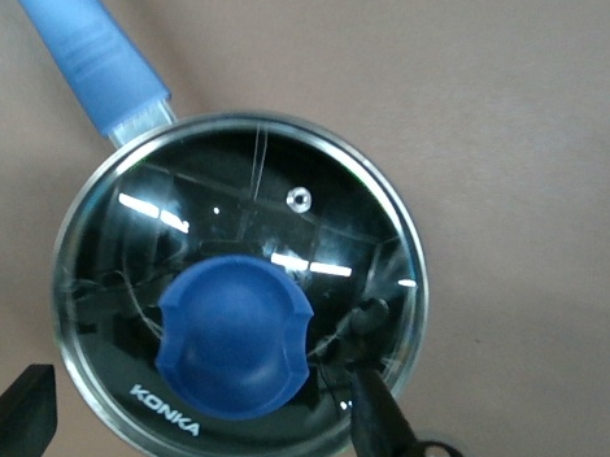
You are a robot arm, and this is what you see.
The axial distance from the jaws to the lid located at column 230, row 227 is 0.064 metres.
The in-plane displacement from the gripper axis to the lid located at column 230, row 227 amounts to 0.008 metres right and 0.048 metres up.
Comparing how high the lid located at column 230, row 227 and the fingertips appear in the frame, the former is higher.
